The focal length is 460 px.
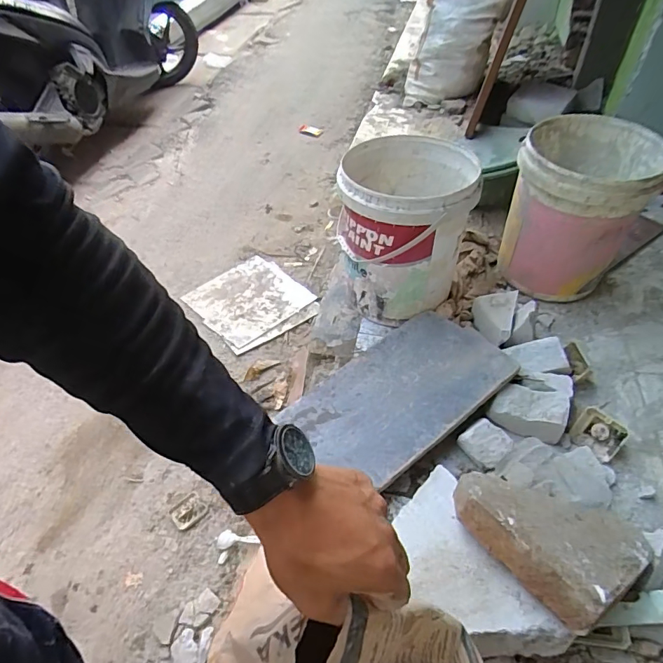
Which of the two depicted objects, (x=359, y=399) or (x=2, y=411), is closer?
(x=359, y=399)

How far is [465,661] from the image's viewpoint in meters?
0.455

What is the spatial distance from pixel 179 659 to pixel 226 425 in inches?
28.43

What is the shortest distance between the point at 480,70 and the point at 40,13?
6.042 feet

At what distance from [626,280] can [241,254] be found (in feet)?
3.958

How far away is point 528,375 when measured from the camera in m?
0.992

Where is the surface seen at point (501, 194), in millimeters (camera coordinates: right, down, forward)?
(586, -472, 1589)

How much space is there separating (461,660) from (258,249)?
1.386 m

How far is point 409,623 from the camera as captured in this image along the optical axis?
15.08 inches

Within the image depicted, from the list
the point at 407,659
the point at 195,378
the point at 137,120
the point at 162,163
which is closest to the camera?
the point at 195,378

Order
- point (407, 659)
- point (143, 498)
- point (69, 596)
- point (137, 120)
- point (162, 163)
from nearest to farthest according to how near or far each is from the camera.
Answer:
point (407, 659), point (69, 596), point (143, 498), point (162, 163), point (137, 120)

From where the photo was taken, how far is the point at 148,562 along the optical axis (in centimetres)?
90.8

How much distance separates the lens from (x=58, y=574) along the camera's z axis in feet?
2.930

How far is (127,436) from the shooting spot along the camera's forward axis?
1117 millimetres

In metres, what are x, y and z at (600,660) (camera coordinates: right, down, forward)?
(0.396, 0.485, 0.679)

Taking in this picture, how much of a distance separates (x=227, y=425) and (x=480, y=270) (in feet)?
3.956

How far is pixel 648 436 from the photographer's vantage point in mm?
980

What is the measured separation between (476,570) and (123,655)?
2.043 feet

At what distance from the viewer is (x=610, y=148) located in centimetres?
122.1

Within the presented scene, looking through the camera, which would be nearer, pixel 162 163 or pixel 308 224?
pixel 308 224

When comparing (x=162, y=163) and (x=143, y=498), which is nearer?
(x=143, y=498)

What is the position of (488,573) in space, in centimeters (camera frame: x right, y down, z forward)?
(23.5, 36.2, 68.9)

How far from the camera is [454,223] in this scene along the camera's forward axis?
997 millimetres
